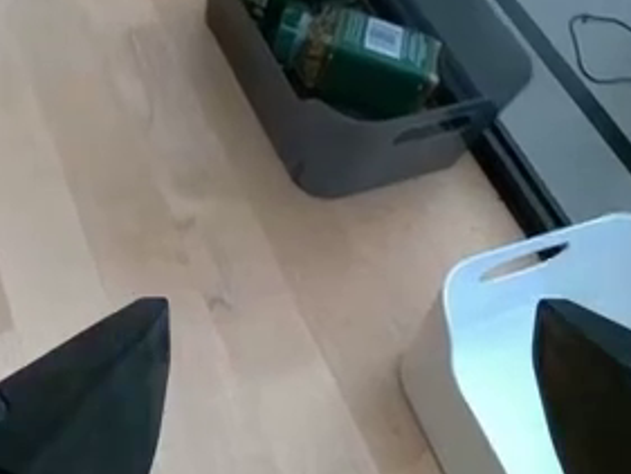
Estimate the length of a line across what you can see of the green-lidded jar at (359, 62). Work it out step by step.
Real span ≈ 10.1 cm
Edge pixels: (277, 32), (431, 89)
Apparent span = √((431 - 277)² + (89 - 32)²) = 164 px
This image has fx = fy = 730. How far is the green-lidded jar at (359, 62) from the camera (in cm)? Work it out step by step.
Distance from the camera = focal length · real span / apparent span = 730 · 10.1 / 164 = 45.0 cm
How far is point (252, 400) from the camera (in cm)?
35.5
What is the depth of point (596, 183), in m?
1.696
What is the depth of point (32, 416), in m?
0.068
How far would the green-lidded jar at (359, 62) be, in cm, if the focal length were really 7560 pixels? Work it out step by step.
Distance from the camera = focal length · real span / apparent span = 7560 · 10.1 / 164 = 465.6 cm
